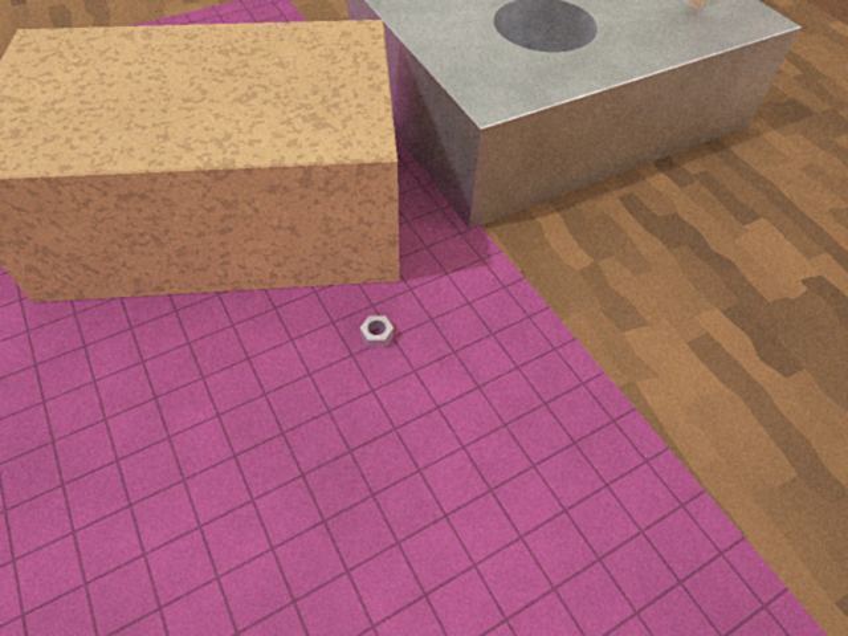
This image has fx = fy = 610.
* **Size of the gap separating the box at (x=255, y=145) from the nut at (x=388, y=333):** 24 mm
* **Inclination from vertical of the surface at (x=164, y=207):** 0 degrees
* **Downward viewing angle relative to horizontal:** 54 degrees
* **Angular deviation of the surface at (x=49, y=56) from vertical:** 90 degrees
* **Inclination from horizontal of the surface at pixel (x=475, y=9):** 0 degrees
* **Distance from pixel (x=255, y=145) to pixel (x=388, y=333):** 95 mm
